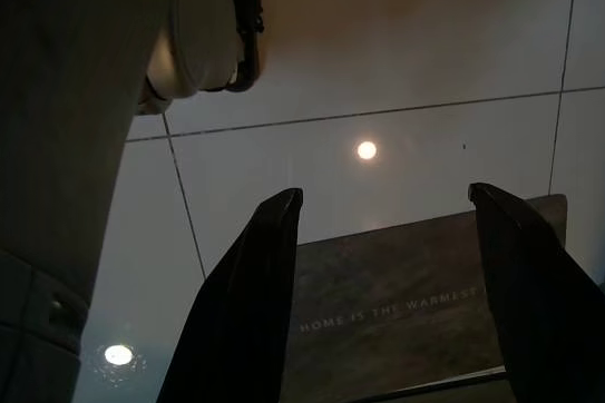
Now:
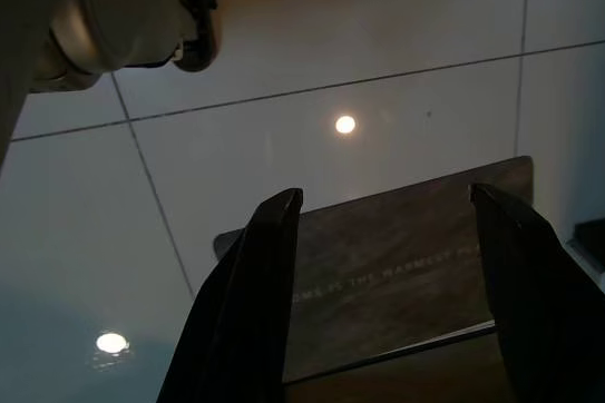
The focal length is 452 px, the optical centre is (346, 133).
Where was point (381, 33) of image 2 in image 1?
[421, 64]
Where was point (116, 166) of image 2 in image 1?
[152, 180]
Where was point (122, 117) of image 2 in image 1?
[163, 132]
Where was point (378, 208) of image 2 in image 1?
[406, 238]
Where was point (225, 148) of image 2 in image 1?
[259, 169]
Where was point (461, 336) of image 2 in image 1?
[483, 378]
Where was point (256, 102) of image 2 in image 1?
[293, 126]
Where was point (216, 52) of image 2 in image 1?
[259, 74]
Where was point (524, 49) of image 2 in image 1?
[563, 86]
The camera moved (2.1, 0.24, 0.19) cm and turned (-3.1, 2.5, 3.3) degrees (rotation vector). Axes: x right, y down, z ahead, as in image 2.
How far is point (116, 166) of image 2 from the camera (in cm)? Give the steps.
Same point in image 1: (152, 180)
Lens distortion: small
With the camera's turn undone = (152, 180) rotated by (3.1, -2.5, -3.3) degrees = (132, 168)
Disparity in x = 132 - 116 = 16 px
Pixels from centre = 132 - 346 = -214 px
Depth = (focal length * move right - pixels from centre * move ahead) / disparity = (452 * 2.1 - (-214) * 0.19) / 16 = (949.2 - (-40.66)) / 16 = 989.86 / 16 = 61.9 cm
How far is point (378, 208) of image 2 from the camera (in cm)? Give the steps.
Same point in image 1: (406, 238)
Lens distortion: small
With the camera's turn undone = (406, 238) rotated by (3.1, -2.5, -3.3) degrees = (391, 209)
Disparity in x = 391 - 378 = 13 px
Pixels from centre = 391 - 346 = 45 px
Depth = (focal length * move right - pixels from centre * move ahead) / disparity = (452 * 2.1 - 45 * 0.19) / 13 = (949.2 - 8.55) / 13 = 940.65 / 13 = 72.4 cm
